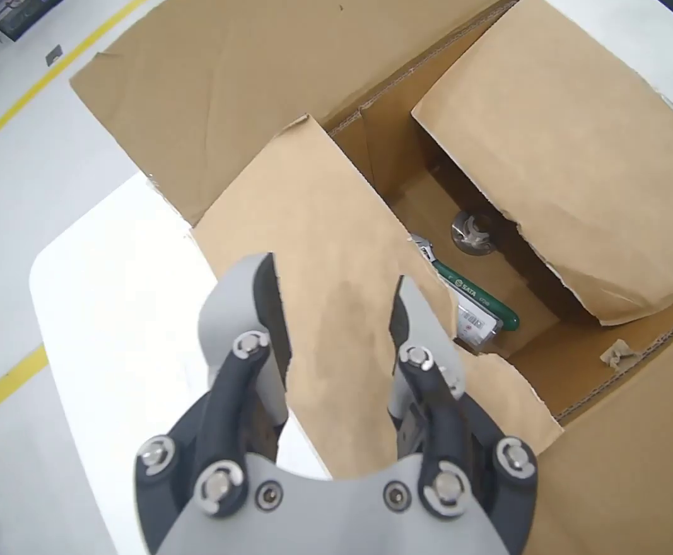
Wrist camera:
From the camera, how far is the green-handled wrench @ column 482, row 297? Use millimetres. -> Approximately 310 millimetres.
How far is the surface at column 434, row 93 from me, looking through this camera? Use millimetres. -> Estimated at 239 millimetres.
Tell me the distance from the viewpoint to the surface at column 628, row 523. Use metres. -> The camera is 0.118 metres from the surface at column 628, row 523.
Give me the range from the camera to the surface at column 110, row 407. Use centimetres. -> It's 38.5 centimetres away.
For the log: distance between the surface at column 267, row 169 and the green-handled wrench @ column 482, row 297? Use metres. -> About 0.243 metres.
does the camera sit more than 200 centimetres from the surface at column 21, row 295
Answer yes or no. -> no
